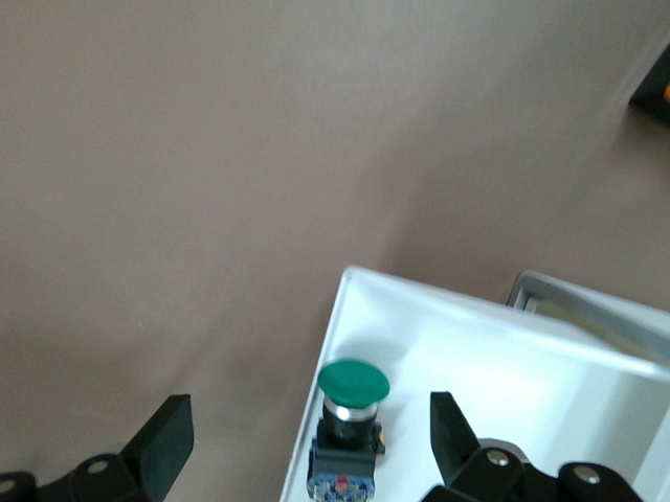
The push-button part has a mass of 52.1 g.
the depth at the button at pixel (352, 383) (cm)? 21 cm.
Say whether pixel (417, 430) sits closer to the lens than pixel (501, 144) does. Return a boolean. True
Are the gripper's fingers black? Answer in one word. Yes
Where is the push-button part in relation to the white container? Inside the white container
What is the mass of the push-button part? The push-button part has a mass of 52.1 g.
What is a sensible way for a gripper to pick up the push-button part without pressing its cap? Grip the body's sides
